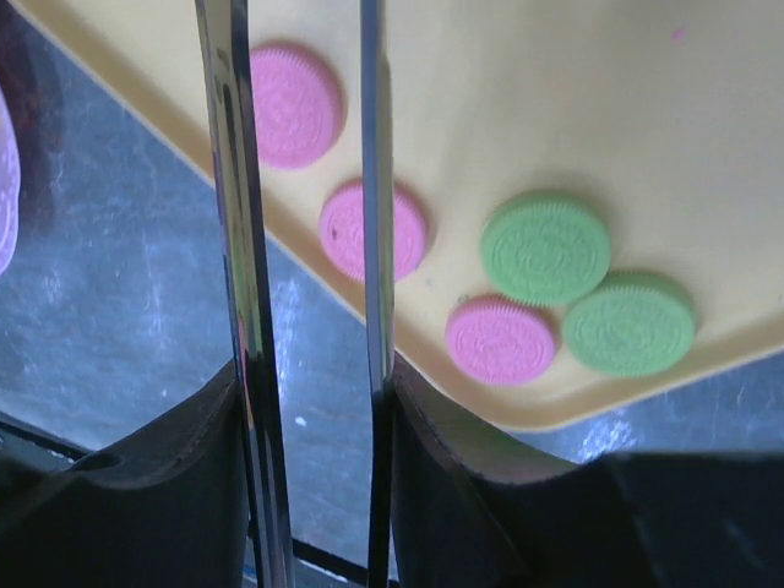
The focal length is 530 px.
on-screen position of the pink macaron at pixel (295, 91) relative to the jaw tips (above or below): Above.
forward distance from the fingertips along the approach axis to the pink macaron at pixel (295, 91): 0.093 metres.
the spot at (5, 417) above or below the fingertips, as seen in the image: Below.
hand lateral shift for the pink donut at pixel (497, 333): Right by 0.074 metres.
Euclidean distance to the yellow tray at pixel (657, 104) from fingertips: 0.127 metres.
